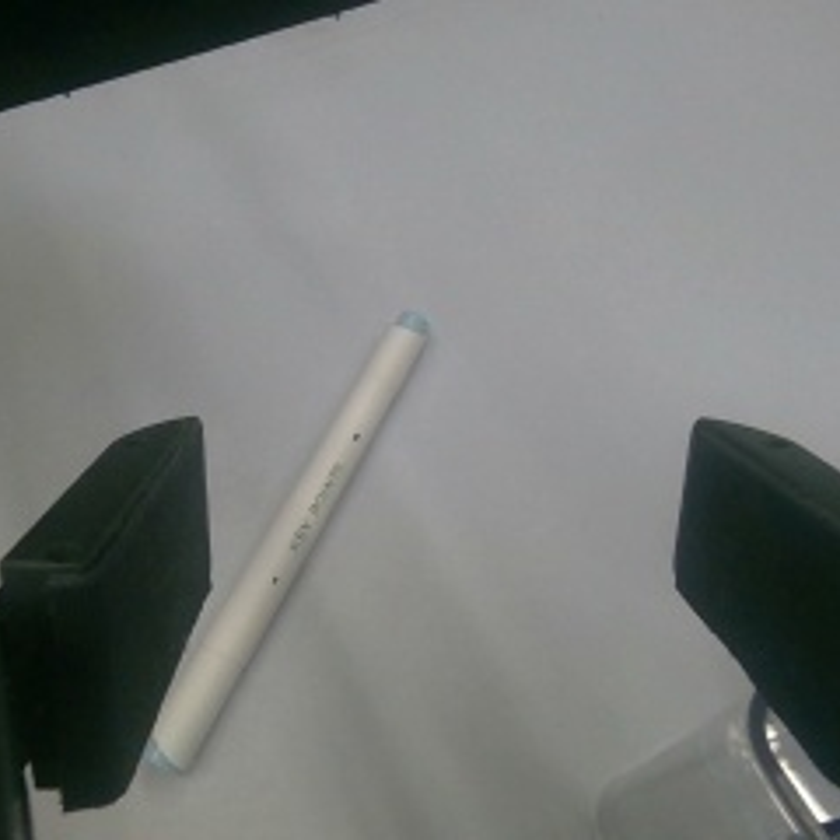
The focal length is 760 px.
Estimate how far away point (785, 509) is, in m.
0.075
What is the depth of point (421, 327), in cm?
24.6
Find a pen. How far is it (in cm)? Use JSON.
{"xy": [309, 526], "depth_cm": 20.9}
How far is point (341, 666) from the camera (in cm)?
19.7
